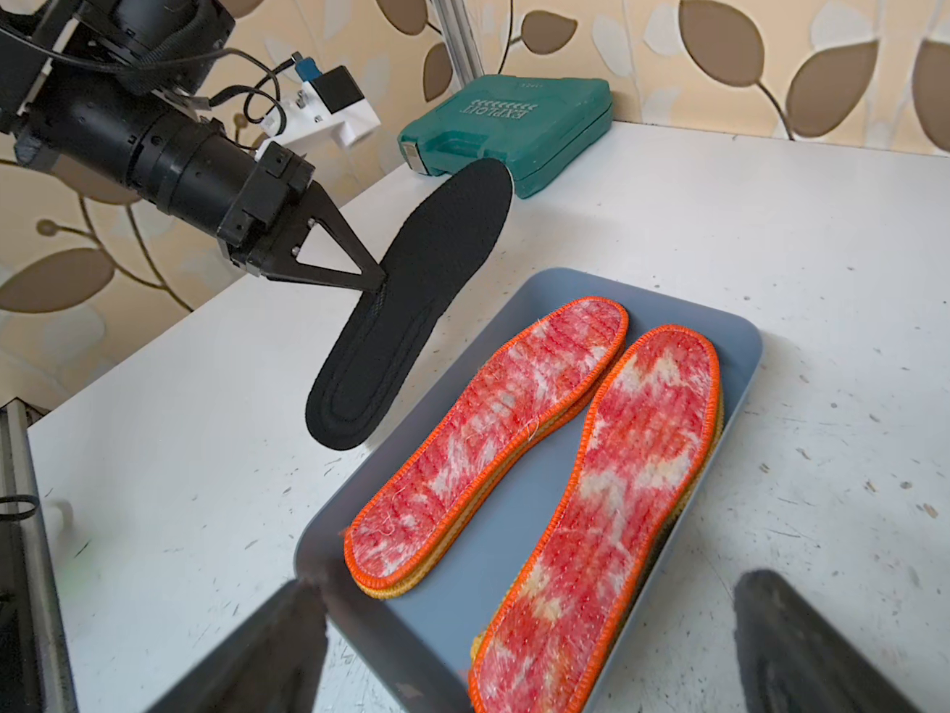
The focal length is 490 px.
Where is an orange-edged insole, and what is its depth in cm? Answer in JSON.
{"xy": [652, 428], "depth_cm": 29.2}
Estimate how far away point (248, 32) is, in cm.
60.7
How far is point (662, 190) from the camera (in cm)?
51.2
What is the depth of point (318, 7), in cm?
65.0
